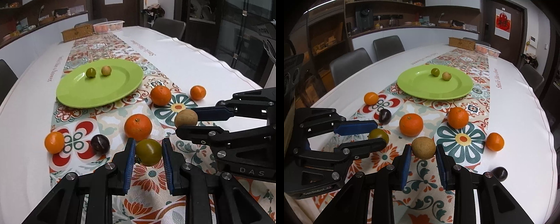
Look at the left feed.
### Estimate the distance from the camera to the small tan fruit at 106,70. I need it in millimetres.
318 mm.

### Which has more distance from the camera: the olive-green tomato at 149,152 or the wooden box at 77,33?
The wooden box.

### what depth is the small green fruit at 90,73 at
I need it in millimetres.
316 mm.

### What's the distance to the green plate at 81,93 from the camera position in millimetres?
281 mm.

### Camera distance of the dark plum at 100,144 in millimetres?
170 mm.

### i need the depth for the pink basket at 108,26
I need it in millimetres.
821 mm.

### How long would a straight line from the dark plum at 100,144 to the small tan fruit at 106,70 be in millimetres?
212 mm.

